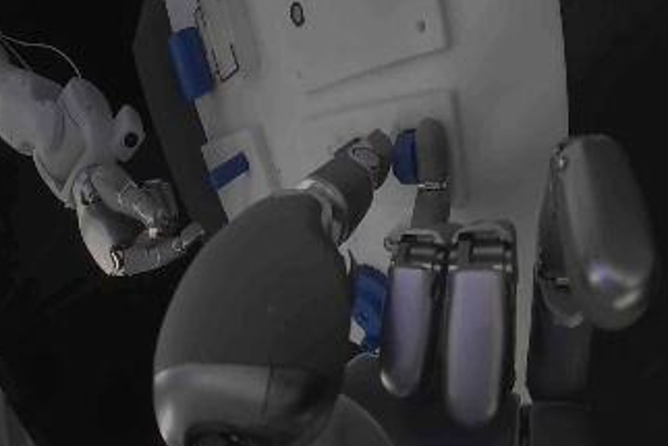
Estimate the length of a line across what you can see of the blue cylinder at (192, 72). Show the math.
True size ~ 5.9 cm
Opposite edges: (180, 32), (200, 95)
Size in pixels = sqrt((200 - 180)**2 + (95 - 32)**2) = 66 px
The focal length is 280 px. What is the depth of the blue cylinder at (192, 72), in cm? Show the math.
Distance from the camera = focal length * true size / size in pixels = 280 * 5.9 / 66 = 25.0 cm
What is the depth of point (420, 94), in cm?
13.6
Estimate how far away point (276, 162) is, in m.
0.250
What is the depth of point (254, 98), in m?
0.234
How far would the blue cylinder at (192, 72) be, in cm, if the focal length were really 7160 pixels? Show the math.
Distance from the camera = focal length * true size / size in pixels = 7160 * 5.9 / 66 = 640.1 cm
